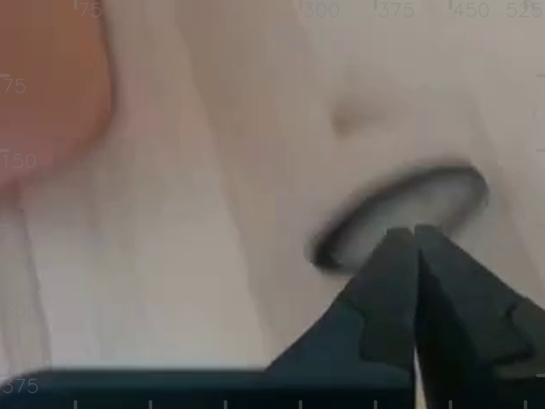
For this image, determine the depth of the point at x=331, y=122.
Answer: 0.195 m
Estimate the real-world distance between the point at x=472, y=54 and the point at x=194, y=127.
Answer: 0.106 m
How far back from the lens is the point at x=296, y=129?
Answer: 0.201 m
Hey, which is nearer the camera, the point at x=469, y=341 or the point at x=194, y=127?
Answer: The point at x=469, y=341
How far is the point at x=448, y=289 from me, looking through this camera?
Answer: 0.080 m
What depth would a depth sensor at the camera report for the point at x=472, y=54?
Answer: 0.175 m
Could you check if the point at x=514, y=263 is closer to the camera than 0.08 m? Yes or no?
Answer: No
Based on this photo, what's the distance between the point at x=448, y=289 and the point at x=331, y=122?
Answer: 0.123 m
